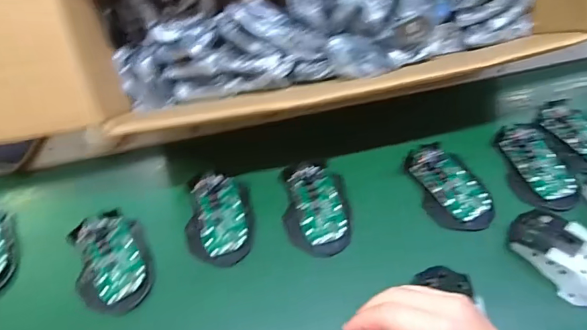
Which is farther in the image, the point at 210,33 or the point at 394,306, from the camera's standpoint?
the point at 210,33

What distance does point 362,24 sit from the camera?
0.47m

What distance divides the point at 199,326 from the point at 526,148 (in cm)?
55.7

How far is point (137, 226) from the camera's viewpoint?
48.4 cm

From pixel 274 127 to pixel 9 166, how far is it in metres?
0.41

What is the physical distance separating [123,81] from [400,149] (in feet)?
1.16

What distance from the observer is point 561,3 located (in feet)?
1.41

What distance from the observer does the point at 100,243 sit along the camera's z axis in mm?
467

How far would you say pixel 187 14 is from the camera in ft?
1.56

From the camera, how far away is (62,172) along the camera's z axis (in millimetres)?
595

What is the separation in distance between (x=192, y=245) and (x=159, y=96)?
0.566 ft

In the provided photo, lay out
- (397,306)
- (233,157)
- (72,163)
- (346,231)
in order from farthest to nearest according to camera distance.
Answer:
(233,157), (72,163), (346,231), (397,306)

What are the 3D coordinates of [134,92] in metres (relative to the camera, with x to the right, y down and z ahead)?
(-0.174, -0.080, 0.474)

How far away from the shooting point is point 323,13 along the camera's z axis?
452 mm

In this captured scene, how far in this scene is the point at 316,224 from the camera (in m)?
0.46

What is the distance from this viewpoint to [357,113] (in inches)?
31.38

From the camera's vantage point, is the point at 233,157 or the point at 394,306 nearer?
the point at 394,306

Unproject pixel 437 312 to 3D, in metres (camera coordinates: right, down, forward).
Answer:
(0.105, 0.107, 0.301)

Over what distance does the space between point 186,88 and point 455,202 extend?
1.089ft

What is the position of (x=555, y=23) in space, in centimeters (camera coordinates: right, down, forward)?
(28.8, -15.5, 44.2)

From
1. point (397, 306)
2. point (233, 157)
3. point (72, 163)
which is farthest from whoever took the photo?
point (233, 157)

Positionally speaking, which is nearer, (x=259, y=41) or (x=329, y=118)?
(x=259, y=41)

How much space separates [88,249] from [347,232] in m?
0.28
